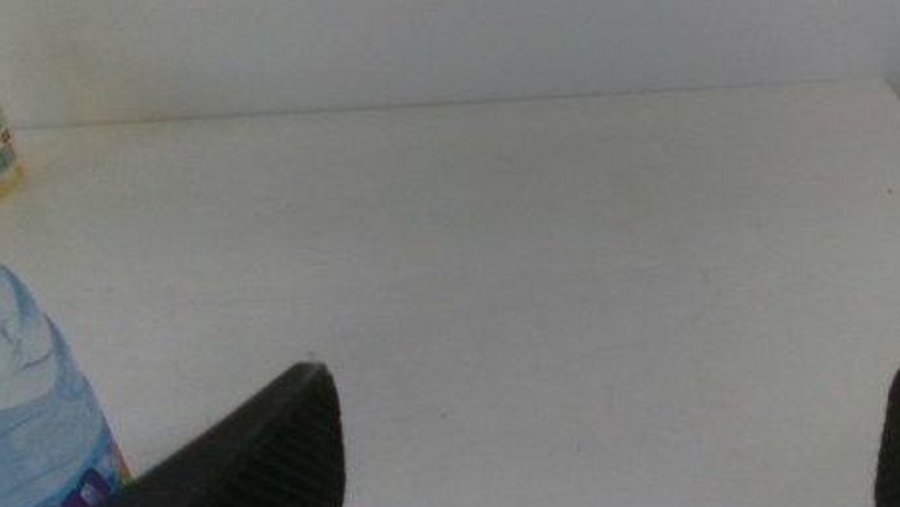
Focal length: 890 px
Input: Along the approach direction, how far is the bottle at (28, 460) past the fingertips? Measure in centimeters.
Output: 9.7 centimeters
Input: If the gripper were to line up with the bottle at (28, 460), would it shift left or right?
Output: left
